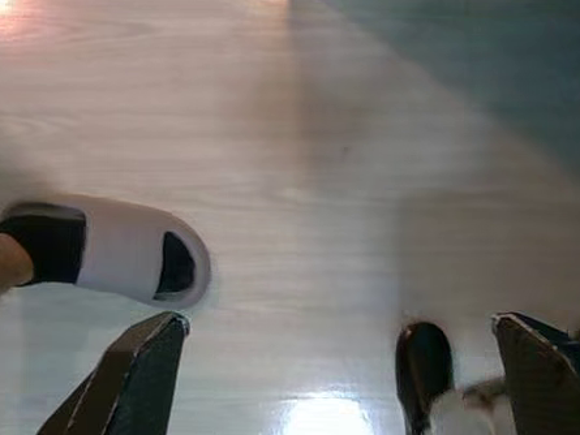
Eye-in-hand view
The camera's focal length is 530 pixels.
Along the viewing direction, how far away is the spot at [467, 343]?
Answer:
roughly 619 millimeters
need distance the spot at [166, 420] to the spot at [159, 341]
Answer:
roughly 17 millimeters
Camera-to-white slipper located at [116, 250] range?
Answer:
roughly 613 millimeters
